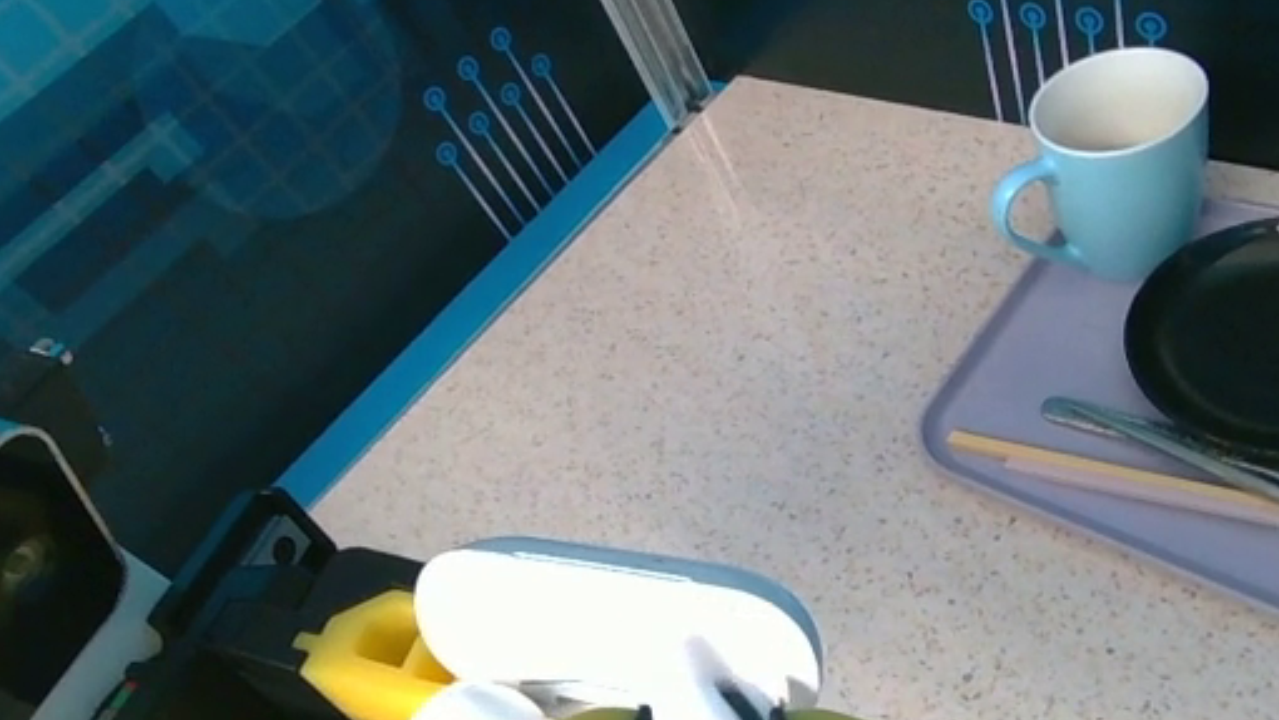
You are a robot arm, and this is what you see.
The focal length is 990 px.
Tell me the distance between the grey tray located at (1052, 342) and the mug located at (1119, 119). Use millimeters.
122mm
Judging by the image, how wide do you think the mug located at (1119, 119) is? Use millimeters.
90mm
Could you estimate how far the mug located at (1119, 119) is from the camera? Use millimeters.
517mm
